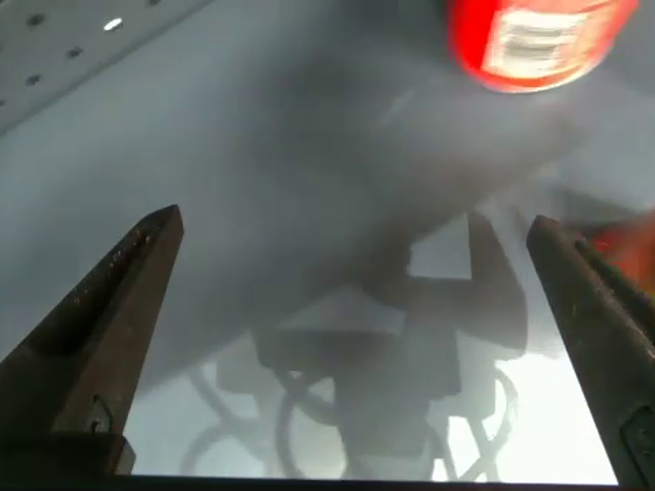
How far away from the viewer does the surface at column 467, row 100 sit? Approx. 0.192 meters.
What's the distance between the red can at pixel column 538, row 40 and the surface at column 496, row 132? Approx. 0.038 meters.
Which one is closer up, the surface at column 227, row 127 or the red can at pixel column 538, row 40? The red can at pixel column 538, row 40.
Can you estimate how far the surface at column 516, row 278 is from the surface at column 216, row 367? Approx. 0.127 meters.
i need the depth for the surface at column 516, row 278 Approx. 0.175 meters.
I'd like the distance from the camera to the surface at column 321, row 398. Approx. 0.175 meters.
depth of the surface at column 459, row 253 Approx. 0.180 meters.
